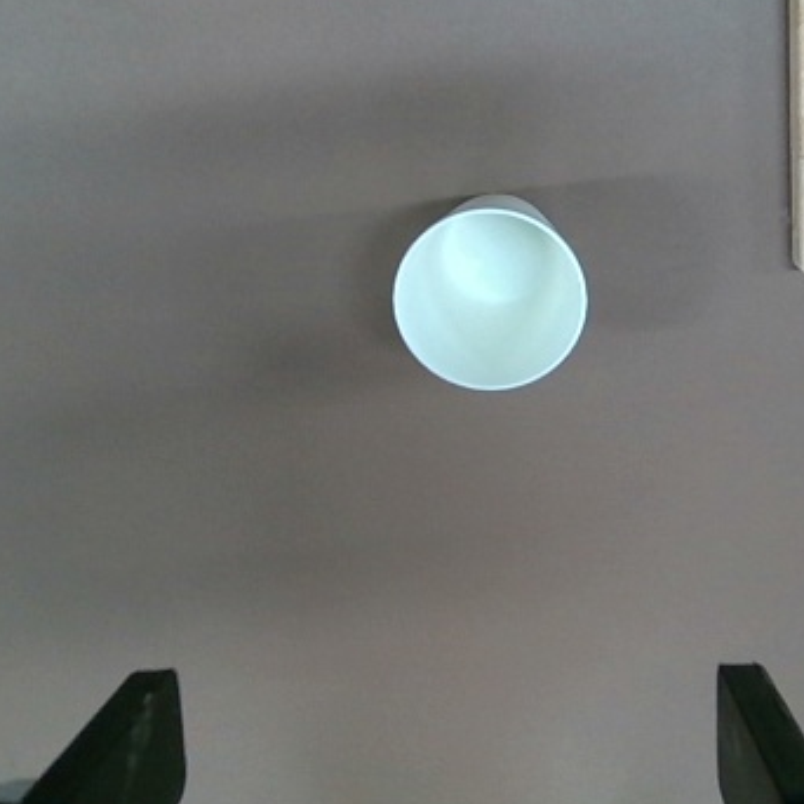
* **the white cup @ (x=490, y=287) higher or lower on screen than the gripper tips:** higher
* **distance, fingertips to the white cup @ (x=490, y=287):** 11.4 inches
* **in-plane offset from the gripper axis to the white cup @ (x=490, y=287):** right 0.2 inches, up 2.2 inches
